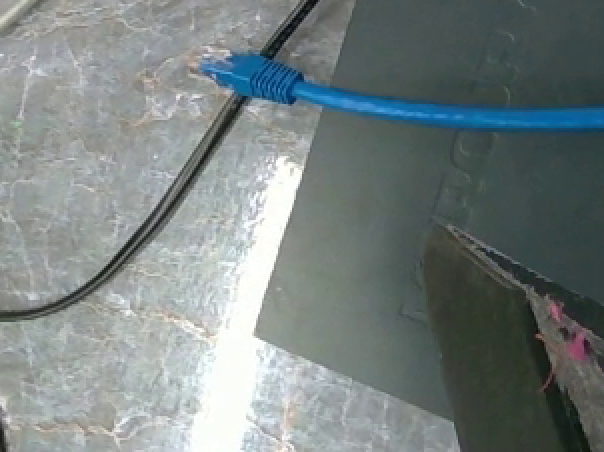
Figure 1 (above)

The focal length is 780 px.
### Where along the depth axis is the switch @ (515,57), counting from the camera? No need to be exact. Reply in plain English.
From the lens, the switch @ (515,57) is about 24 cm away.

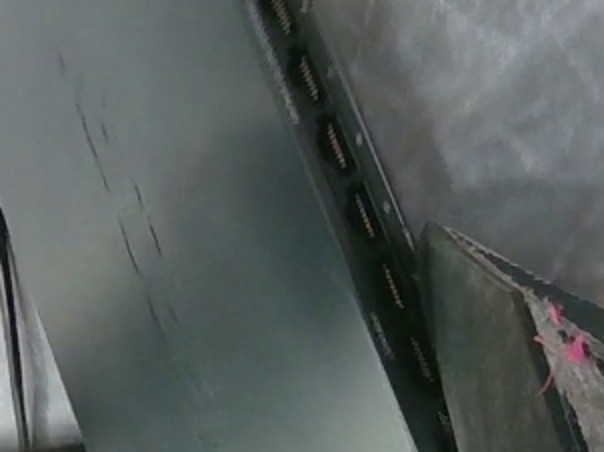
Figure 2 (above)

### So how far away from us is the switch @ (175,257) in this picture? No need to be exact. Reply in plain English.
The switch @ (175,257) has a depth from the camera of 17 cm.

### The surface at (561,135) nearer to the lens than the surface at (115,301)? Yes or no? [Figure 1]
yes

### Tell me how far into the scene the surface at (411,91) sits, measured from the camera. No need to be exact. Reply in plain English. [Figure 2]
As far as I can tell, the surface at (411,91) is 15 cm from the camera.

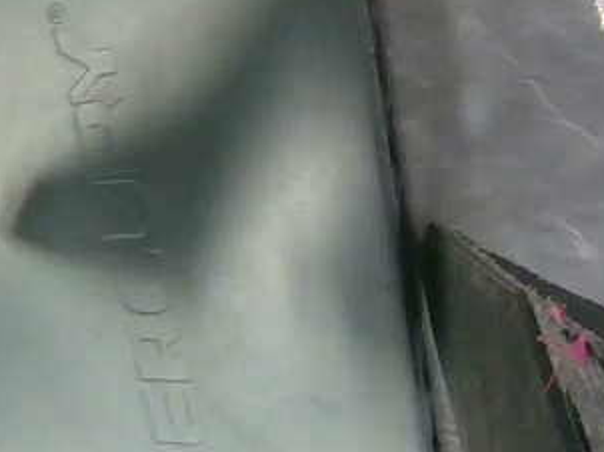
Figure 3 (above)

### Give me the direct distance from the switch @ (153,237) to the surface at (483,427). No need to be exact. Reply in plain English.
distance from the switch @ (153,237) to the surface at (483,427) is roughly 7 cm

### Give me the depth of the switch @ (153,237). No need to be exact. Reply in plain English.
The switch @ (153,237) is at a depth of 15 cm.

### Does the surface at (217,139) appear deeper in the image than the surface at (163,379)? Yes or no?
no

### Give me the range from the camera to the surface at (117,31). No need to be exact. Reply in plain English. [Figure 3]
The surface at (117,31) appears at a camera distance of 13 cm.

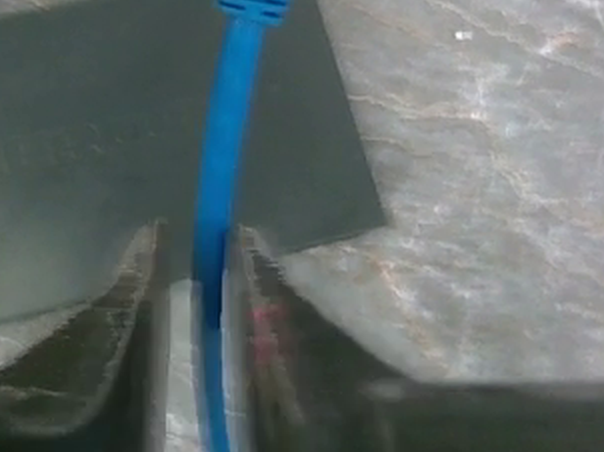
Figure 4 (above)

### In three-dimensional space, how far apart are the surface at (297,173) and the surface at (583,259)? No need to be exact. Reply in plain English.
Between the surface at (297,173) and the surface at (583,259), the distance is 12 cm.

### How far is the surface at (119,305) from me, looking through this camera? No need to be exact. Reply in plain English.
The range from the camera to the surface at (119,305) is 10 cm.

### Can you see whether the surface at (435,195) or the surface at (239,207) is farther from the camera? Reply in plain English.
Seen from the camera, of the surface at (435,195) and the surface at (239,207) the further one is the surface at (435,195).

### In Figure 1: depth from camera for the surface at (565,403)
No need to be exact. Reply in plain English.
The surface at (565,403) lies at roughly 10 cm from the camera.

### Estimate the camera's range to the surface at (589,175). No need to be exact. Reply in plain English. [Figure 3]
The range from the camera to the surface at (589,175) is 15 cm.

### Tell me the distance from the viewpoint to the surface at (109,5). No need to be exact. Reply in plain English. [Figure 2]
Measured from the camera, the surface at (109,5) is 16 cm away.

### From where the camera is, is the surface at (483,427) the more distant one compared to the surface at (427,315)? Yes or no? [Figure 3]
no

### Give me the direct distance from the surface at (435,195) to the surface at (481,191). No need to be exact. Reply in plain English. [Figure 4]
The vector from the surface at (435,195) to the surface at (481,191) has a length of 2 cm.

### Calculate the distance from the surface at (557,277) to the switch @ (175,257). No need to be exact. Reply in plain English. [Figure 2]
As the crow flies, the surface at (557,277) to the switch @ (175,257) is 8 cm.

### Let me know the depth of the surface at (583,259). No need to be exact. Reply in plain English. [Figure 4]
The scene depth at the surface at (583,259) is 31 cm.

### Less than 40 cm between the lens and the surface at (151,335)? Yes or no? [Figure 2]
yes

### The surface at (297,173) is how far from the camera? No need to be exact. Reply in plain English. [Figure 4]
The surface at (297,173) has a depth from the camera of 26 cm.

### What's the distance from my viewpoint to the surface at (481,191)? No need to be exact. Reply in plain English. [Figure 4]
As far as I can tell, the surface at (481,191) is 31 cm from the camera.

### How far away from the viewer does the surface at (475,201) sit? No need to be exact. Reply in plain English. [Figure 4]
The surface at (475,201) has a depth from the camera of 30 cm.

